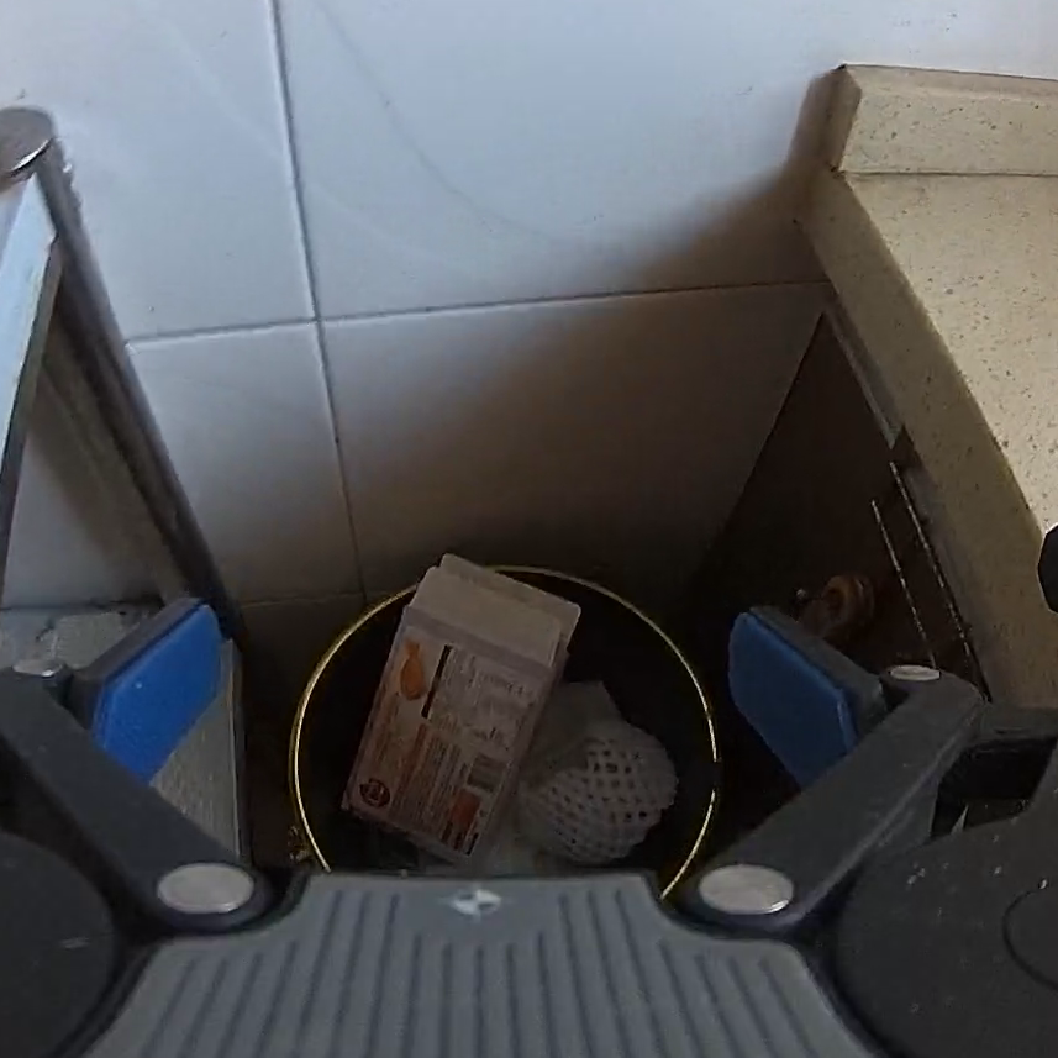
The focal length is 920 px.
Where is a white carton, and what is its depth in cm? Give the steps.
Position in the image: (482, 646)
Endpoints: (380, 679), (530, 738)
Apparent span = sqrt((530 - 380)^2 + (738 - 679)^2) = 161 px
Real span ≈ 8.3 cm
Distance = focal length * real span / apparent span = 920 * 8.3 / 161 = 47.4 cm
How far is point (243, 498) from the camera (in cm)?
46.4
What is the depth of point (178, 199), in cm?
32.7
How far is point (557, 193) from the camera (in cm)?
34.2
